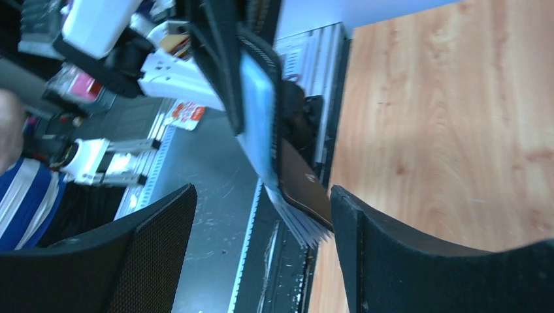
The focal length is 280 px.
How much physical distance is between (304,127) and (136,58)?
0.965 feet

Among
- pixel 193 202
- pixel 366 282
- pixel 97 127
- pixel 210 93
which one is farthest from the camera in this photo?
pixel 97 127

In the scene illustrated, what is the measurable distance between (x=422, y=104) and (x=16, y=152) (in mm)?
1029

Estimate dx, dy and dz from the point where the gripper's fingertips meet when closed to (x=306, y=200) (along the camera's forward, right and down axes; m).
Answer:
(0.027, 0.026, 0.009)

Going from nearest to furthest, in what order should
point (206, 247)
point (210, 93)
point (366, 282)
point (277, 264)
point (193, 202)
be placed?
point (366, 282) < point (193, 202) < point (210, 93) < point (277, 264) < point (206, 247)

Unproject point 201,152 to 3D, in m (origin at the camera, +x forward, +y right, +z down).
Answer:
(0.706, -0.183, -0.007)

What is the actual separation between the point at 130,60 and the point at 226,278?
1.324ft

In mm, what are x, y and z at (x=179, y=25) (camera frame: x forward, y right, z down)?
(192, -65, -89)

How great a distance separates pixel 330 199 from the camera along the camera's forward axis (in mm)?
146

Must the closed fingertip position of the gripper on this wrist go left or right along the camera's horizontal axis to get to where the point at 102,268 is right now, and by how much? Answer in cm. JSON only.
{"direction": "left", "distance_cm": 3.6}

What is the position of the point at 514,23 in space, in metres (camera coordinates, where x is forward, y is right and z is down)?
(0.451, 0.389, -0.213)

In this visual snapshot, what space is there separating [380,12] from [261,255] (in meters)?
0.564

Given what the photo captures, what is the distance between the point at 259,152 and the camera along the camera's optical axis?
15.0 cm

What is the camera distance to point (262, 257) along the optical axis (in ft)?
1.615

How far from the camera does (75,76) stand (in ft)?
9.846

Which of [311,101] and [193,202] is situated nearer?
[193,202]

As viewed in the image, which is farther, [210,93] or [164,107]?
[164,107]

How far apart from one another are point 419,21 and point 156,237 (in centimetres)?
62.8

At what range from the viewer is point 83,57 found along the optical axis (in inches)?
15.38

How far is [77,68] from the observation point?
0.399m

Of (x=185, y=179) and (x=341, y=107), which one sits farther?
(x=185, y=179)

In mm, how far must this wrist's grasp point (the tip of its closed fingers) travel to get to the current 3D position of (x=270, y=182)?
9

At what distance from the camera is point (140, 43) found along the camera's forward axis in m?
0.440

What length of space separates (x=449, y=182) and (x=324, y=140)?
0.724 ft

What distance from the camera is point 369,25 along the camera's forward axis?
0.608 m

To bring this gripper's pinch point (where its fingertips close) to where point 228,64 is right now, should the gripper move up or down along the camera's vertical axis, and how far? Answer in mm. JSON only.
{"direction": "up", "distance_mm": 69}

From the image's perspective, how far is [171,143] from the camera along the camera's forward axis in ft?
2.591
